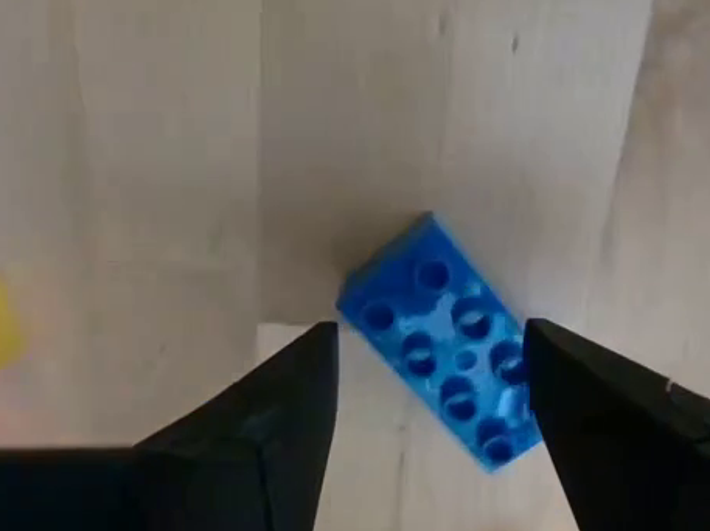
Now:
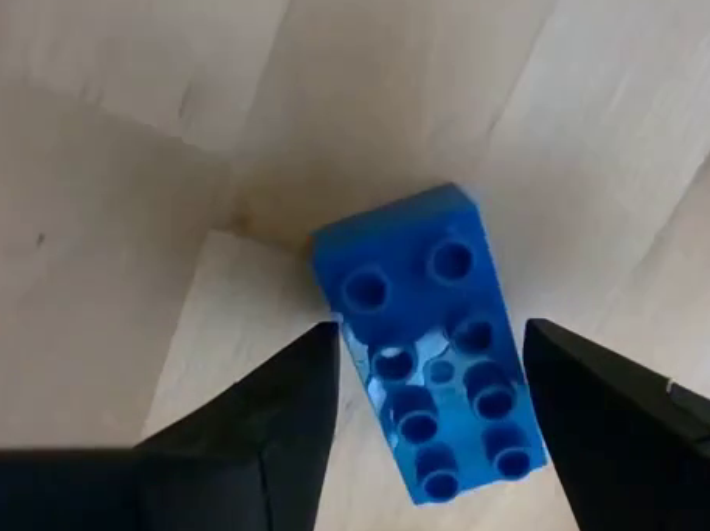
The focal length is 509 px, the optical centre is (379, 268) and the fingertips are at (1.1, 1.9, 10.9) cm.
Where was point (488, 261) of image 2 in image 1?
[465, 266]
